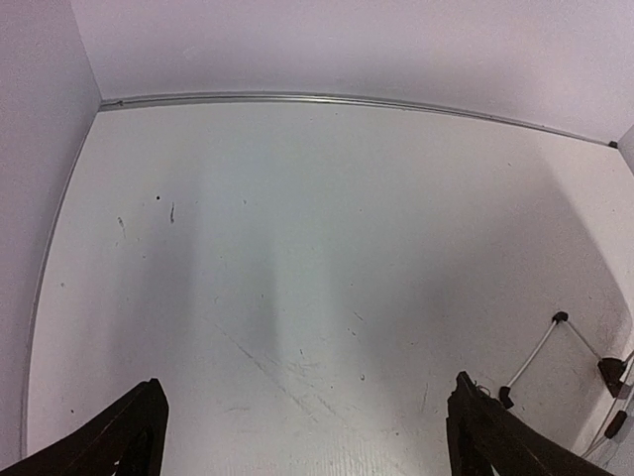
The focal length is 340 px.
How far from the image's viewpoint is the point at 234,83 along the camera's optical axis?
476 millimetres

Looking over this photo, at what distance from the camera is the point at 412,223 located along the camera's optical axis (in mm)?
384

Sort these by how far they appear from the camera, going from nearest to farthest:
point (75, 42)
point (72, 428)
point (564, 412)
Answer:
1. point (72, 428)
2. point (564, 412)
3. point (75, 42)

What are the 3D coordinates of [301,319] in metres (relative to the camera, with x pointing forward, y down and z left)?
(0.315, 0.084, 0.007)

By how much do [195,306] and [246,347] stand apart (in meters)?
0.063

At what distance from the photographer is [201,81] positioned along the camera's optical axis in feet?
1.528

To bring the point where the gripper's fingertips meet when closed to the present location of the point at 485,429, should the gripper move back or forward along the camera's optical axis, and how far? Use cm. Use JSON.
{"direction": "back", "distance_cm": 2.5}

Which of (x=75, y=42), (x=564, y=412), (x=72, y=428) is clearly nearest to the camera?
(x=72, y=428)

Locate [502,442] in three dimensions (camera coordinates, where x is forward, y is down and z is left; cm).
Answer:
(6.0, 5.0, -4.6)

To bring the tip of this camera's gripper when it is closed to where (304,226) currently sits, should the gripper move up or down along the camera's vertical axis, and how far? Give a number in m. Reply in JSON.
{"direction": "up", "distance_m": 0.058}

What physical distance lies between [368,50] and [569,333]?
0.479m

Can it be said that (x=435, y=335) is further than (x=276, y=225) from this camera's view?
No

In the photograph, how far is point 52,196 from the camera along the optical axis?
1.124 ft

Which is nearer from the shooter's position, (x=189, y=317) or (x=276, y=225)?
(x=189, y=317)

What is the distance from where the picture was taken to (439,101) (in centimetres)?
52.4

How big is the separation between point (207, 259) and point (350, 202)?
0.172 m

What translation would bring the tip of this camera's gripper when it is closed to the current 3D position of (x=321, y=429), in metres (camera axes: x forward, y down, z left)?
(0.172, 0.124, -0.011)

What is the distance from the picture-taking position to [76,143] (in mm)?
394

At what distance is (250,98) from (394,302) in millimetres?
353

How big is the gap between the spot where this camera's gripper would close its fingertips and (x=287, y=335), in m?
0.218

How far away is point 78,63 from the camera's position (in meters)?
0.365

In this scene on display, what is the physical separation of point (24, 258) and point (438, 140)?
1.847 ft

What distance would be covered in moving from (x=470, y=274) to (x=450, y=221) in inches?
2.78

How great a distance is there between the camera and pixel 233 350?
29.3 cm

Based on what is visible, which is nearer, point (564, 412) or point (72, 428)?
point (72, 428)

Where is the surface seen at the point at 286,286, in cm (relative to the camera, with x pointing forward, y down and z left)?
(33.1, 5.3, 2.2)

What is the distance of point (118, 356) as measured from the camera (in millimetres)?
274
